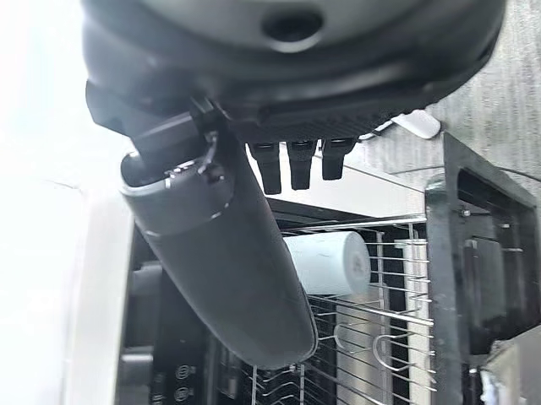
Between the surface at (x=530, y=158) and the surface at (x=162, y=243), the greater distance from the camera belongs to the surface at (x=530, y=158).
Between the surface at (x=253, y=165) and the surface at (x=475, y=130), the greater distance from the camera belongs to the surface at (x=475, y=130).
Between the surface at (x=288, y=327) and the surface at (x=233, y=234), the greater distance from the camera belongs to the surface at (x=288, y=327).
